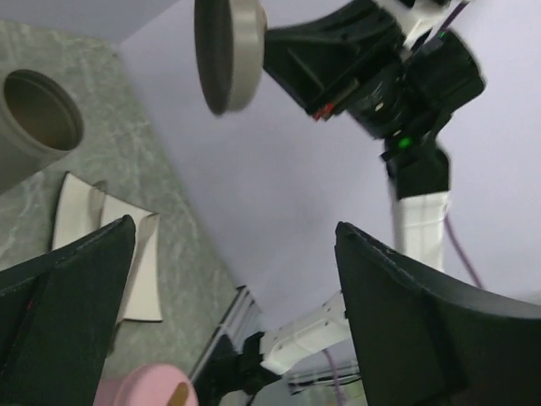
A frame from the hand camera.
Seen from the camera, the pink container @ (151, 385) lies at a depth of 38.2 centimetres.
To line the gripper up with the pink container, it needs to move 9.7 centimetres left.
